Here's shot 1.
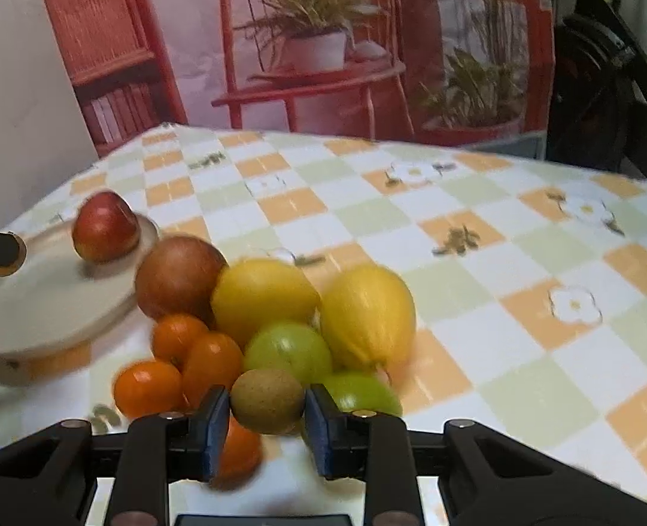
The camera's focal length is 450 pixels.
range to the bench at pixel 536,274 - 30.2 centimeters
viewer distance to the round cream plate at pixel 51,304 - 32.7 centimeters
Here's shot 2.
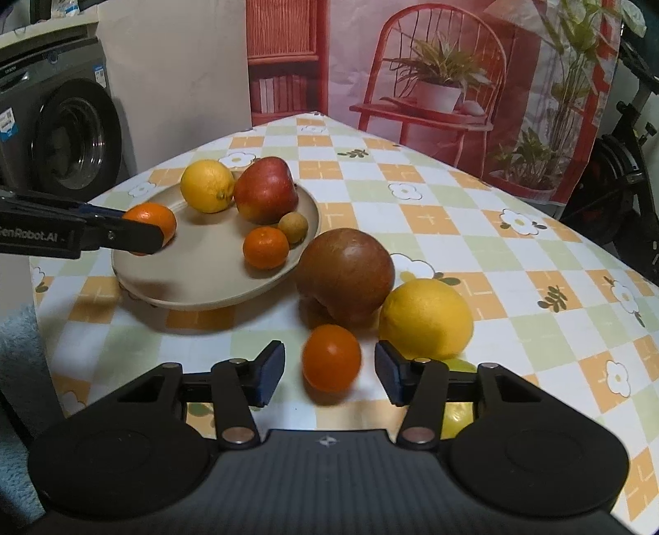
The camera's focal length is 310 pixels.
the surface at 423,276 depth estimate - 25.3 centimeters
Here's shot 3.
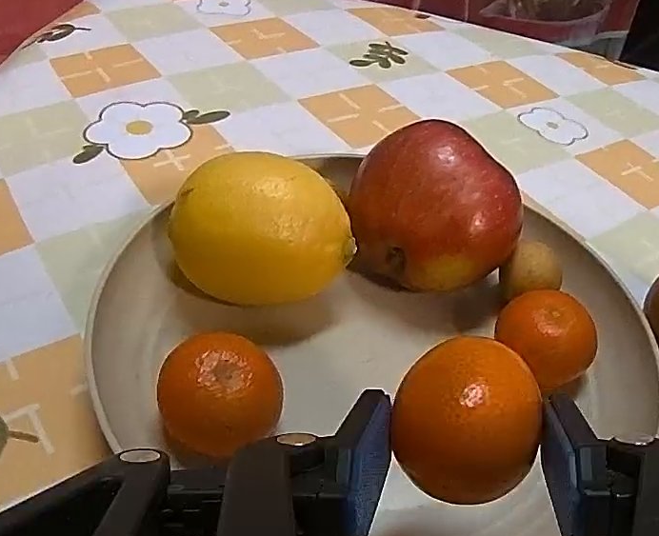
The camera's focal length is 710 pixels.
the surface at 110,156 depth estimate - 32.7 centimeters
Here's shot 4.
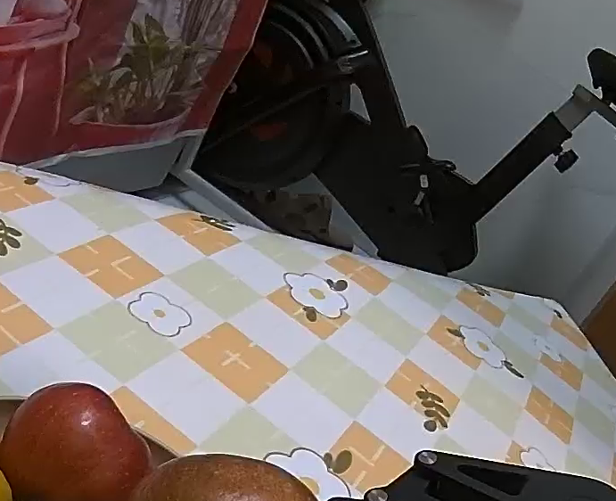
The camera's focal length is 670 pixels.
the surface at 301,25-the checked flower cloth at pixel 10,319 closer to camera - the checked flower cloth at pixel 10,319
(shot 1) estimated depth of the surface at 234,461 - 19.3 centimeters
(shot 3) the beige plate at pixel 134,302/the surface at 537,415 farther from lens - the beige plate at pixel 134,302
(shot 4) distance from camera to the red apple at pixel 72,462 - 23.1 centimeters
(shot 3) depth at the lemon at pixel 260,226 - 22.8 centimeters
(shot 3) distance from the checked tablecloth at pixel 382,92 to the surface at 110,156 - 16.3 centimeters
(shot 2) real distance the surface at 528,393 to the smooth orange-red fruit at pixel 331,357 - 8.9 centimeters
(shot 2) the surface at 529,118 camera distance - 75.1 centimeters
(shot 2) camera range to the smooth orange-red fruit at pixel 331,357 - 13.6 centimeters
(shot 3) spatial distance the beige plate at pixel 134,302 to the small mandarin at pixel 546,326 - 14.0 centimeters
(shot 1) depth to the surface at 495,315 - 27.6 centimeters
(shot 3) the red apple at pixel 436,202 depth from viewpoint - 24.0 centimeters
